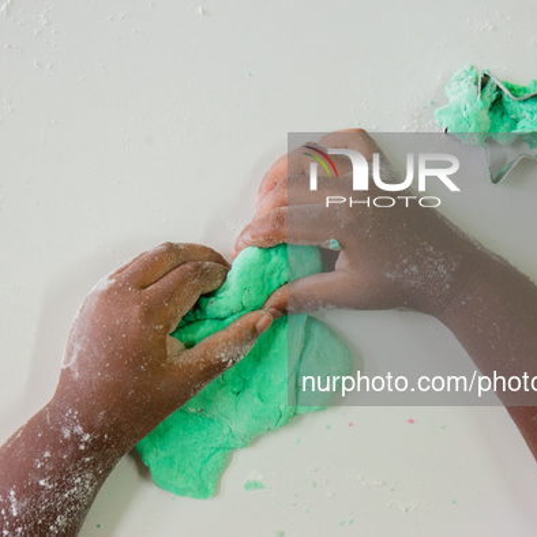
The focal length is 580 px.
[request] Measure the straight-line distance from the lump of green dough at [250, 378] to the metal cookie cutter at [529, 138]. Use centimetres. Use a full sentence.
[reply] The distance of the lump of green dough at [250, 378] from the metal cookie cutter at [529, 138] is about 18.5 centimetres.
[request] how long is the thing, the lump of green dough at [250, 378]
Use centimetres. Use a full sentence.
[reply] The real-world length of the lump of green dough at [250, 378] comes to approximately 13.5 centimetres.
